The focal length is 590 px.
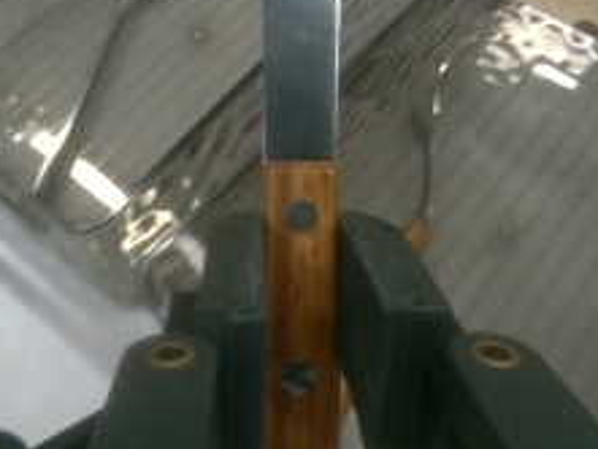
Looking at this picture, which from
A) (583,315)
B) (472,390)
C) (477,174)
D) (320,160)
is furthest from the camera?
(477,174)

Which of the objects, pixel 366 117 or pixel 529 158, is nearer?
pixel 366 117

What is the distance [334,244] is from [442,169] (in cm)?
19.4

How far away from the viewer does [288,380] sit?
0.290 feet

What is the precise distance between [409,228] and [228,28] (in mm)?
140

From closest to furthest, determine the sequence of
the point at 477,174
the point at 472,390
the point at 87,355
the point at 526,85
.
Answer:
the point at 472,390 < the point at 87,355 < the point at 477,174 < the point at 526,85

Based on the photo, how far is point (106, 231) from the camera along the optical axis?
16.8 cm

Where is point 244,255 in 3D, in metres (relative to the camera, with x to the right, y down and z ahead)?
(-0.008, 0.004, 0.084)

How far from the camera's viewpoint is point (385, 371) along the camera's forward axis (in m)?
0.073

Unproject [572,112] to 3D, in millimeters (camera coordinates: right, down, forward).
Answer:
(131, -54, 294)

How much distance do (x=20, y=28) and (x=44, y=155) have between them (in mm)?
81

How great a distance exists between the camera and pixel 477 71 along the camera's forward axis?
30.0 centimetres

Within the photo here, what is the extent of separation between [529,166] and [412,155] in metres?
0.053

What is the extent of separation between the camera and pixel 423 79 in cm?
28.9

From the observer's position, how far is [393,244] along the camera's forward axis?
0.086 meters

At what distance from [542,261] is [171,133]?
0.559 feet

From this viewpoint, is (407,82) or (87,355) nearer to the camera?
(87,355)

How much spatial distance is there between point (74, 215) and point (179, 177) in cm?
8.2

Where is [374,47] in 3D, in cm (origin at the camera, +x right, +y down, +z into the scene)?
(2.6, -6.2, 20.9)

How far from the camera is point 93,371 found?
0.221m

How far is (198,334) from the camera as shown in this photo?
71 millimetres

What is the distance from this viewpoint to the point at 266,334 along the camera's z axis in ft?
0.232

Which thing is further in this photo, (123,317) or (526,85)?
(526,85)
